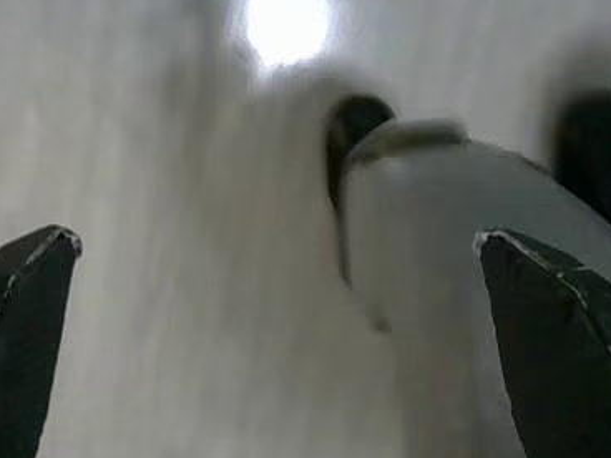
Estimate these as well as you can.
Prompt: Tell me how far into the scene the point at (141, 341) sits, measured from the camera. Tell me briefly.
Response: 64.6 cm.

Prompt: Tell me how far into the scene the point at (65, 198) sits, measured from the camera. Tell me briefly.
Response: 59.9 cm.

Prompt: Tell me how far into the scene the point at (502, 120) sits, measured from the camera. Tell me briefly.
Response: 61.2 cm.

